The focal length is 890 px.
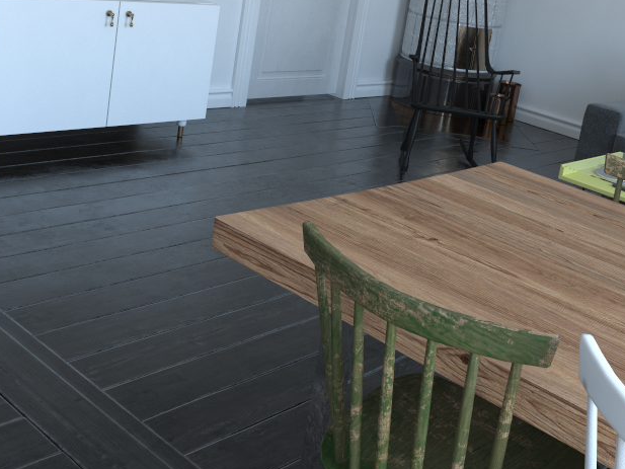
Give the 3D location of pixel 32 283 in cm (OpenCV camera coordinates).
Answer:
(-89, 14, 300)

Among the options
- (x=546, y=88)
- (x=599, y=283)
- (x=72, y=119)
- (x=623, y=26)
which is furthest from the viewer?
(x=546, y=88)

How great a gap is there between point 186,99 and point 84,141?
1.79 ft

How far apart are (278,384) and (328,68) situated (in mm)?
3959

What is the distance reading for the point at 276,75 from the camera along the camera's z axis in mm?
5917

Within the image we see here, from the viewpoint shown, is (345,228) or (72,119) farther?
(72,119)

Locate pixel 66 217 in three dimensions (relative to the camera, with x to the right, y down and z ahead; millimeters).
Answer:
(-940, -75, 3557)

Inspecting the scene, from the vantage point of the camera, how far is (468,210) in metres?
2.00

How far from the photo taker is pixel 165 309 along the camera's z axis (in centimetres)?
296

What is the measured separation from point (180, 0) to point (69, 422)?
7382mm

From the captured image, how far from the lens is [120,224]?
140 inches

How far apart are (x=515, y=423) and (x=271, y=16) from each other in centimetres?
439

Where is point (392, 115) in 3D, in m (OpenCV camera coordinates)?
(0.55, -0.81, 6.07)

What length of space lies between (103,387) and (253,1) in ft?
11.3

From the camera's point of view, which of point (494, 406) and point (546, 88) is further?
point (546, 88)

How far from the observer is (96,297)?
2971 mm

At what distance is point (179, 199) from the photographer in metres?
3.93

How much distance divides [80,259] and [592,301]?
2066 mm

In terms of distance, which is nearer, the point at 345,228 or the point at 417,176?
the point at 345,228

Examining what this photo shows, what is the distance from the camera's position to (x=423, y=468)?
1.55 m

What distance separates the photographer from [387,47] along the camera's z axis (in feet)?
21.5

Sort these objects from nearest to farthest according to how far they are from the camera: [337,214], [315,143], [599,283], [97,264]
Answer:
1. [599,283]
2. [337,214]
3. [97,264]
4. [315,143]

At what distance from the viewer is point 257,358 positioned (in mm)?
2744
